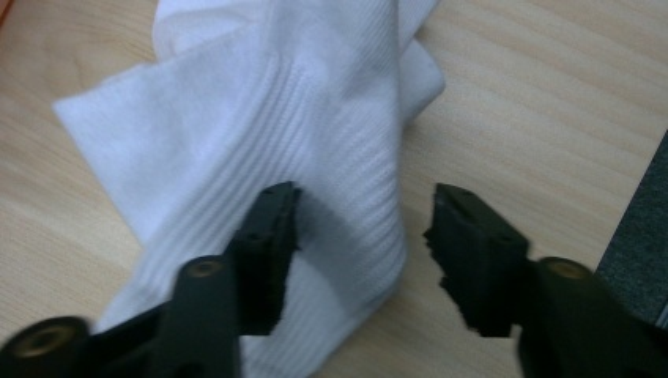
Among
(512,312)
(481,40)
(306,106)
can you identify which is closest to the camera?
(512,312)

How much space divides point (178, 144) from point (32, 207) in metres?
0.08

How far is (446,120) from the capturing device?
127 mm

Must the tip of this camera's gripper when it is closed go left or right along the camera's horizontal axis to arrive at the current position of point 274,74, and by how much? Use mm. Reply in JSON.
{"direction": "left", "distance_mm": 27}

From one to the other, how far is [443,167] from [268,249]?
8.1 cm

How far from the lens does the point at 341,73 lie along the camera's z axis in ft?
0.35

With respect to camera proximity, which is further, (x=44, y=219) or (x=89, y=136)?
(x=44, y=219)

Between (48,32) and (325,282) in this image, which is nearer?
(325,282)

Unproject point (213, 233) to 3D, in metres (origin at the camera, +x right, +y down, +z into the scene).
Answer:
(-0.038, 0.014, 0.109)

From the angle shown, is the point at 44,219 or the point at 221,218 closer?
the point at 221,218

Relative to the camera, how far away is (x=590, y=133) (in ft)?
0.41

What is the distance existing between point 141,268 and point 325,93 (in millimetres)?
97

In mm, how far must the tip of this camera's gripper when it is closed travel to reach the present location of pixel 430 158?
36

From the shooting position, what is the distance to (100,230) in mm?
135

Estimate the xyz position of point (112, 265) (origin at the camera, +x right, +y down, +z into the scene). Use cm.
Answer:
(-8.7, 3.0, 13.5)

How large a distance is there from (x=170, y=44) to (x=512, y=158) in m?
0.13

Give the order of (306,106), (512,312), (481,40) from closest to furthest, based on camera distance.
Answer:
(512,312)
(306,106)
(481,40)

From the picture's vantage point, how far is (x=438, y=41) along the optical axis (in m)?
0.13

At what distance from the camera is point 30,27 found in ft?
0.45

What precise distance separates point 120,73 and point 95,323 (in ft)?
0.33

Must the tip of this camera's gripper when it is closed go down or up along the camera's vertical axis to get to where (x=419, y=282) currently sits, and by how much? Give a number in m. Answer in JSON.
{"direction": "down", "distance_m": 0.029}

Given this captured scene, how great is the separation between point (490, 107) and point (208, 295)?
11.4cm

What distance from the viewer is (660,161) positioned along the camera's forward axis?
28.56 inches

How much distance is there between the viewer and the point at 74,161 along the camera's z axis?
0.14 meters

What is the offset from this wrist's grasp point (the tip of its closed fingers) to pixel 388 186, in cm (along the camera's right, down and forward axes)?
(0.7, -0.7, -1.6)

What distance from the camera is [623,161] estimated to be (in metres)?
0.12

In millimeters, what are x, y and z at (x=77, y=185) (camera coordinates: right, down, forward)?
(-102, -1, 135)
